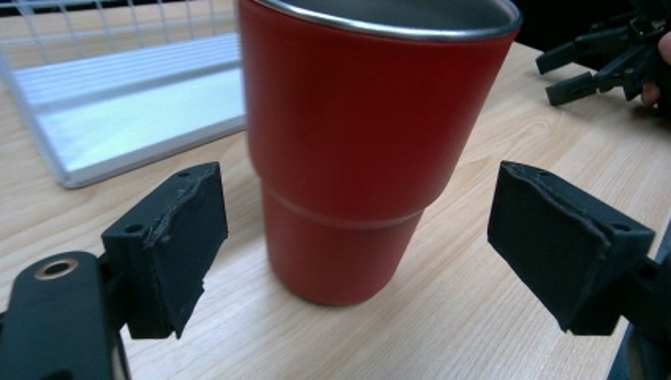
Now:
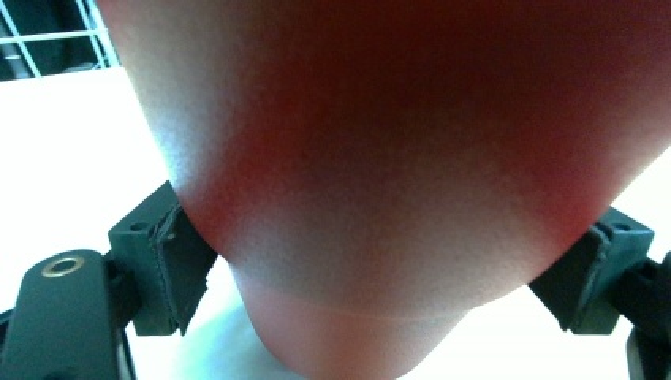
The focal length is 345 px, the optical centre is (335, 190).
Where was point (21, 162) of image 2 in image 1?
[90, 51]
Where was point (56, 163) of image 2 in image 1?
[112, 52]
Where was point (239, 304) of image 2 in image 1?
[244, 94]
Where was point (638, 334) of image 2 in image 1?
on the gripper
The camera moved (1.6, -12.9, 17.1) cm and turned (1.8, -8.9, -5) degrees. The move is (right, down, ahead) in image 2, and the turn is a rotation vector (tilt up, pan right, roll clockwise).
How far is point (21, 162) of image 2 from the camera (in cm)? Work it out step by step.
Match in image 1: (90, 51)
Lens distortion: small
Corrected for the turn = (90, 51) rotated by (-1.8, 8.9, 5) degrees = (176, 58)
Shift in x = 176 − 21 = 155 px
Pixels from centre = 176 − 335 = -159 px
Depth = (focal length × move right − pixels from centre × move ahead) / shift = (345 × 1.6 − (-159) × 17.1) / 155 = (552 − (-2718.9)) / 155 = 3270.9 / 155 = 21.1 cm
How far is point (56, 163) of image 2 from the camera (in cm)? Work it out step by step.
Match in image 1: (112, 52)
Lens distortion: small
Corrected for the turn = (112, 52) rotated by (-1.8, 8.9, 5) degrees = (194, 60)
Shift in x = 194 − 56 = 138 px
Pixels from centre = 194 − 335 = -141 px
Depth = (focal length × move right − pixels from centre × move ahead) / shift = (345 × 1.6 − (-141) × 17.1) / 138 = (552 − (-2411.1)) / 138 = 2963.1 / 138 = 21.5 cm
